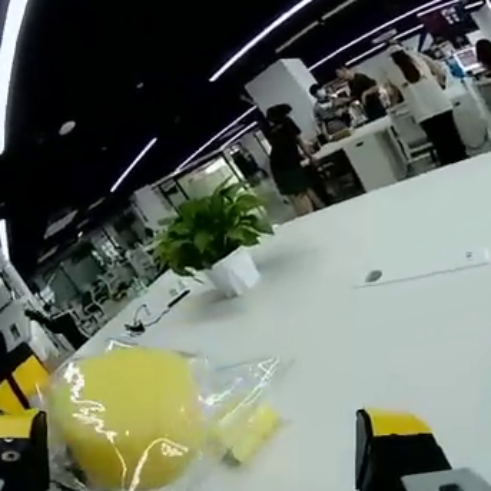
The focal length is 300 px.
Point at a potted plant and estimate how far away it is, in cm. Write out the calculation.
Position in the image: (214, 231)
Edge pixels: (202, 270), (240, 185)
Size in pixels = √((240 − 202)² + (270 − 185)²) = 93 px
True size ≈ 27.6 cm
Distance from the camera = focal length × true size ÷ size in pixels = 300 × 27.6 ÷ 93 = 89.0 cm
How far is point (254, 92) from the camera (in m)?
5.003
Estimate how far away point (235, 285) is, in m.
0.899
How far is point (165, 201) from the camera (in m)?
5.439
